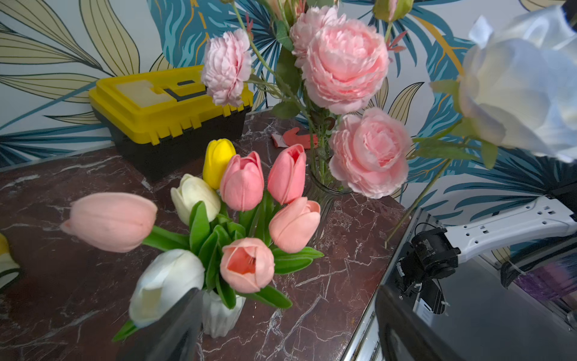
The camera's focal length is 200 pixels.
A string stretched from the white vase located at x=218, y=315 to pixel x=187, y=326 would measure 20 cm.
Looking through the camera, the white vase located at x=218, y=315 is about 25 cm away.
The 3D distance between pixel x=309, y=340 and pixel x=260, y=312 comes to 11 cm.
The camera is separated from pixel x=351, y=220 by 63 cm.
Pixel x=309, y=340 has a depth from the camera of 38 cm.
Straight-line distance, pixel x=524, y=180 to pixel x=519, y=21: 71 cm.
As the crow flies, pixel x=272, y=123 to pixel x=351, y=220 is 49 cm.
Pixel x=524, y=180 lies at roughly 56 cm from the camera.
